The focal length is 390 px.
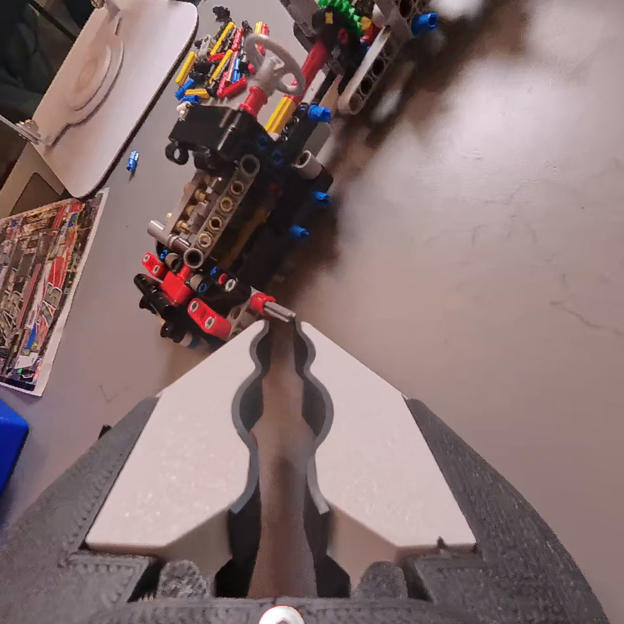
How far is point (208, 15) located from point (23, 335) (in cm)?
27.6

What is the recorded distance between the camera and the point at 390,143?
0.598 ft

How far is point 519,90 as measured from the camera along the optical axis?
16.1cm

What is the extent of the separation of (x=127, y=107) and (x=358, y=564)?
36.0 centimetres

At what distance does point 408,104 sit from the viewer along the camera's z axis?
0.185m

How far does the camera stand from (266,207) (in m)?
0.159

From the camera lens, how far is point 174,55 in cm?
30.8

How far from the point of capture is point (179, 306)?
160 mm

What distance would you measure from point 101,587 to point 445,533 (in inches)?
2.16

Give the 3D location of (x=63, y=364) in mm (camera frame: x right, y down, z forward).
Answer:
(-171, 37, 255)

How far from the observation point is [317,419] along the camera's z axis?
10.3 cm

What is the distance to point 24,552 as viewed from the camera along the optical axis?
55 millimetres

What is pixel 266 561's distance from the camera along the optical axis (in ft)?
0.452

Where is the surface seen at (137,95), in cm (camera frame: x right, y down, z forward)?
(-13.6, -16.2, 31.9)

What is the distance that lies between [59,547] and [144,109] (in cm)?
32.2

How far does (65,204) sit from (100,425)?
0.700 feet

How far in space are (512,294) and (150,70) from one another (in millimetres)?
318

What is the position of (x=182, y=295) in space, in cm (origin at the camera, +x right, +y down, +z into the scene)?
(-5.1, -0.5, 15.3)
